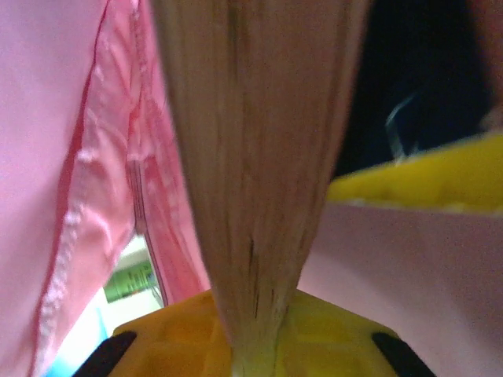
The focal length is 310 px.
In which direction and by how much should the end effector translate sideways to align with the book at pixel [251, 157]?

Left by 0.1 centimeters.

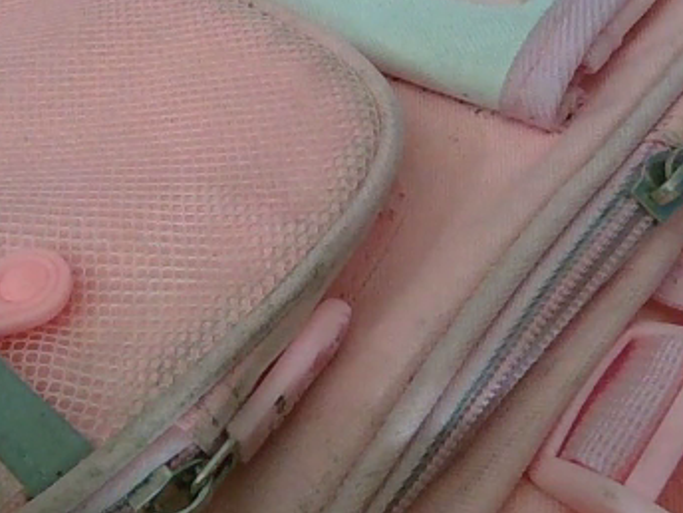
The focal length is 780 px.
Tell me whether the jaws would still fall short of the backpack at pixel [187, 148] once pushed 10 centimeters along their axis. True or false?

False.

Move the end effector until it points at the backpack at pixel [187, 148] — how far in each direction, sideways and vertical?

Left by 2.6 centimeters, then up by 1.1 centimeters.

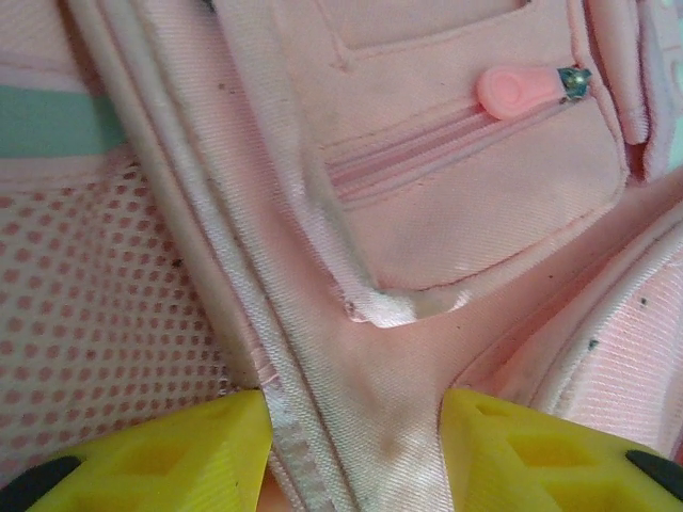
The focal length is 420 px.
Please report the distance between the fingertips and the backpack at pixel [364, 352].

1.3 centimeters.

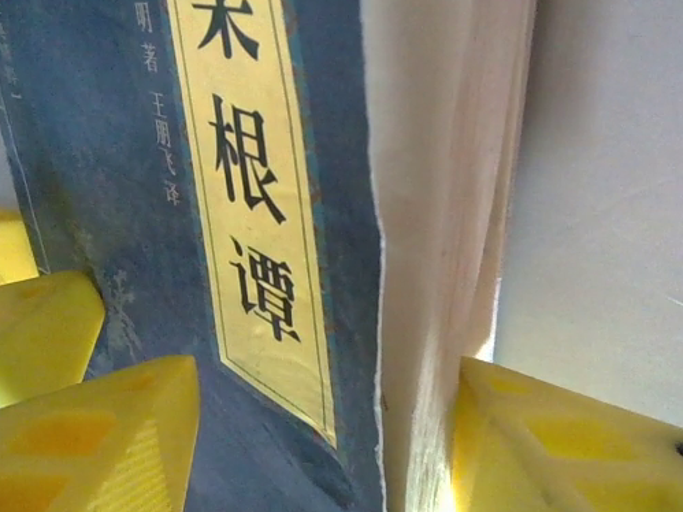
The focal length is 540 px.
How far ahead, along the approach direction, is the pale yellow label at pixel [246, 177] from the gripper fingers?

0.5 centimeters.

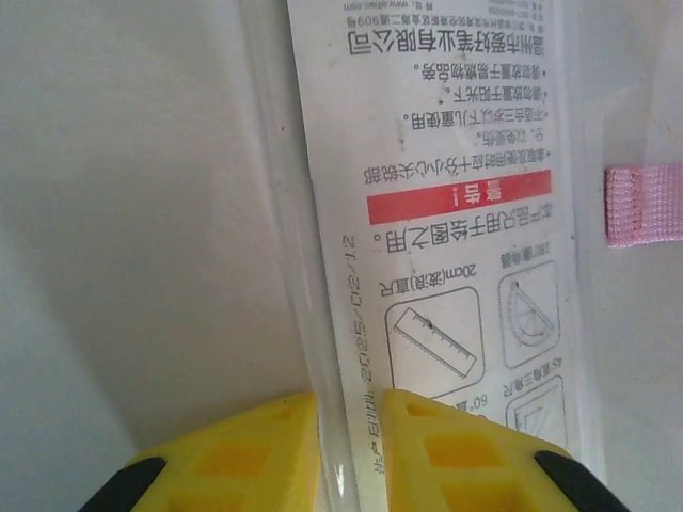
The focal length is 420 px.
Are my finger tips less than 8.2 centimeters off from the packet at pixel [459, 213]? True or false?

True.

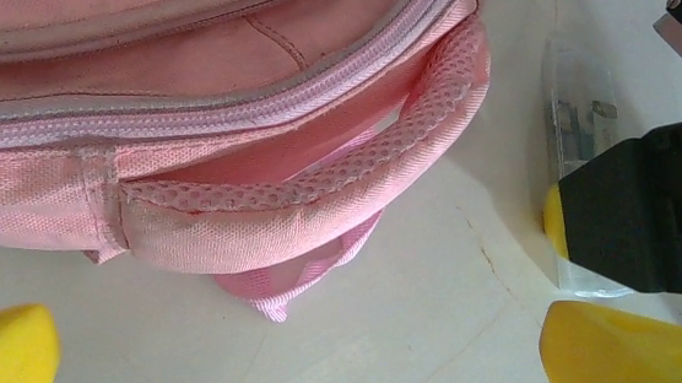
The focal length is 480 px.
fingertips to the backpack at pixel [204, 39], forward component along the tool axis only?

6.0 centimeters.

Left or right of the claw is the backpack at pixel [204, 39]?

Left.

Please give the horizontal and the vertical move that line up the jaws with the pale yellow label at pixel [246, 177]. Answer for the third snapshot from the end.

Left by 1.1 centimeters, then up by 3.7 centimeters.

